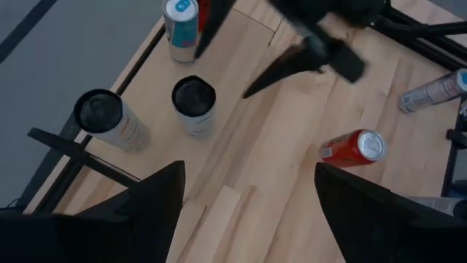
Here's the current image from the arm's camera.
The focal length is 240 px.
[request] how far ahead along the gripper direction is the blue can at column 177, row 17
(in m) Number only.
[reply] 0.286
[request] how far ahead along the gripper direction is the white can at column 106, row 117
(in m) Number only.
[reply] 0.165
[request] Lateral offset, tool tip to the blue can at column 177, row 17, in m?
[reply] left by 0.096
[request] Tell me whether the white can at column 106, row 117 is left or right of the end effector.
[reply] left
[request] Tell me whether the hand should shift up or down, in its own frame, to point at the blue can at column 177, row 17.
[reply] up
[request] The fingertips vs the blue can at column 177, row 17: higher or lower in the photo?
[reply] lower
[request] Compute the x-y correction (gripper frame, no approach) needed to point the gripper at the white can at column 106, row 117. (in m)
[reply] left by 0.160 / down by 0.020
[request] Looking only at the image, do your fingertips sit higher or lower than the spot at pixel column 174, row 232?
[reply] higher
